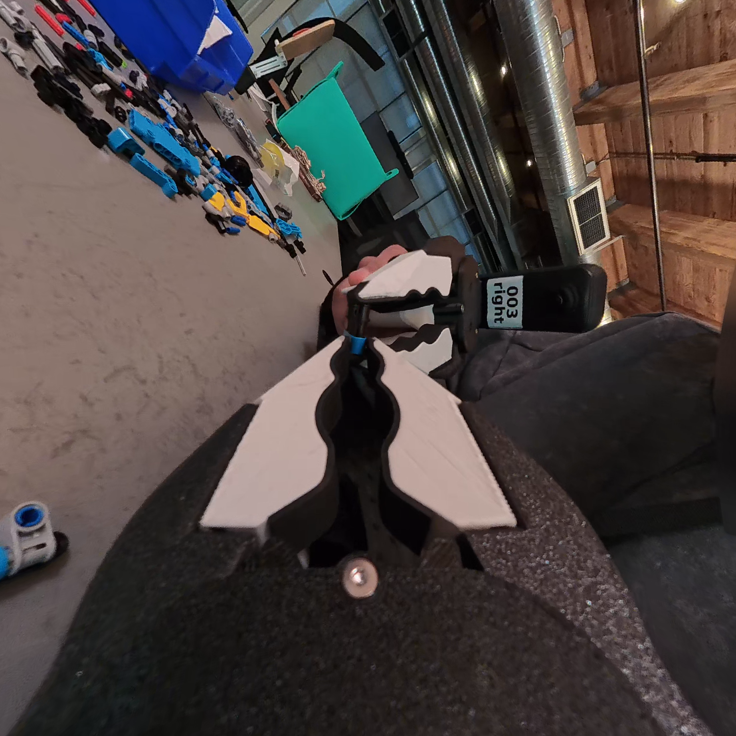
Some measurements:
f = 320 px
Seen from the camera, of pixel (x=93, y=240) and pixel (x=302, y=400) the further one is pixel (x=93, y=240).
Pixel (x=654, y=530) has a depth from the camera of 0.24m.
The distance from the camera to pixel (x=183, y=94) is 0.42m.
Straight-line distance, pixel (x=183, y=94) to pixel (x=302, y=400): 0.54m.
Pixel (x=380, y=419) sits 0.36m from the camera.
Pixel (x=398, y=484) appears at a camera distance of 0.07m.
